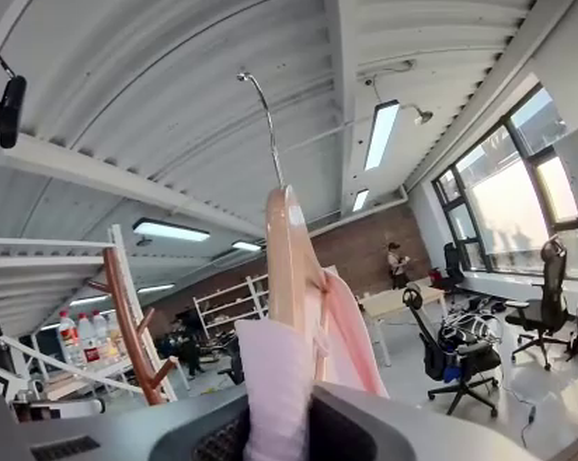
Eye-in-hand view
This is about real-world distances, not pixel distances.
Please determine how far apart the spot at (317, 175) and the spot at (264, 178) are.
approx. 0.92 metres
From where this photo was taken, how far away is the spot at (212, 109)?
approx. 1.53 metres
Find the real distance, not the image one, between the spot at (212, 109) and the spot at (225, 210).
approx. 1.96 metres
